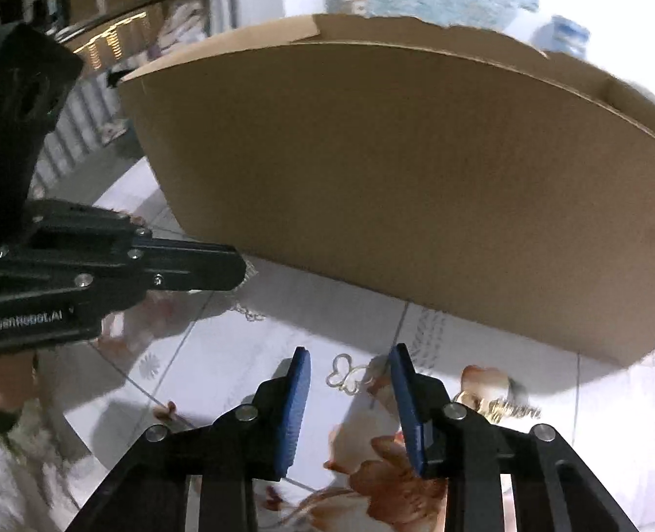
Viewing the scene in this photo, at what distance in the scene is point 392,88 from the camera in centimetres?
6.9

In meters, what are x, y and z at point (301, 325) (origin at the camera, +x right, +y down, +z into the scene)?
(-0.013, 0.029, 0.149)

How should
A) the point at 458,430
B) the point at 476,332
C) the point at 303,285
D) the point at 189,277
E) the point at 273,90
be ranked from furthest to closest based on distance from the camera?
the point at 303,285, the point at 476,332, the point at 189,277, the point at 273,90, the point at 458,430

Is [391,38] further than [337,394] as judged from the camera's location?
Yes

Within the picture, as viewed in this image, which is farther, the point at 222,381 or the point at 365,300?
the point at 365,300

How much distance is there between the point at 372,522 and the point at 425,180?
0.426 ft

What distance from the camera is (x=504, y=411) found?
4.25 inches

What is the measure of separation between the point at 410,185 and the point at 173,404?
0.478ft

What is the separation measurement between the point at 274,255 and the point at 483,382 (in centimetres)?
12.8

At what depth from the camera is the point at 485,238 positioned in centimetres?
9.4

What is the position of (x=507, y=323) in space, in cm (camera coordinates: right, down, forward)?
(8.7, 2.7, 12.5)

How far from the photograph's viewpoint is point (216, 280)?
0.123 m

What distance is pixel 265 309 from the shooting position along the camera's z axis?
0.156 m

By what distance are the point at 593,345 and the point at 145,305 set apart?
0.851ft

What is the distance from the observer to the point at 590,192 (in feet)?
0.196

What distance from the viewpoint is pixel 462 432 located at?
0.203 feet

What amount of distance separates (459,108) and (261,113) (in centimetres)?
6.5

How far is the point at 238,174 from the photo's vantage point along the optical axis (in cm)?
12.5

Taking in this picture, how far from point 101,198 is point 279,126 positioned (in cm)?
28.6

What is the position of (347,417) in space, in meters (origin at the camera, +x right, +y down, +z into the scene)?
(0.008, 0.065, 0.117)

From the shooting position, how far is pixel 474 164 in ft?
0.247

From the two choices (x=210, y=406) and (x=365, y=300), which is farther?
(x=365, y=300)

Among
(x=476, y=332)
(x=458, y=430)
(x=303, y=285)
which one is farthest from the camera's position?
(x=303, y=285)
